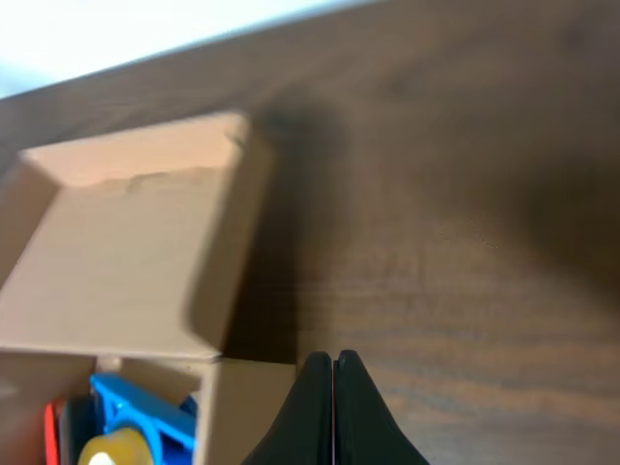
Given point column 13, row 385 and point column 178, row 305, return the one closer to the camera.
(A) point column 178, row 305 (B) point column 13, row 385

A

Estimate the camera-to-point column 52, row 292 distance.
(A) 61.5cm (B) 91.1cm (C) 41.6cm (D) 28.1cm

D

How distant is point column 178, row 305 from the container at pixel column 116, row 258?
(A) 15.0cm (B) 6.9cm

B

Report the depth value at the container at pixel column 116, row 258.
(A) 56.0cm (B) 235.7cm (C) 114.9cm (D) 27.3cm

D

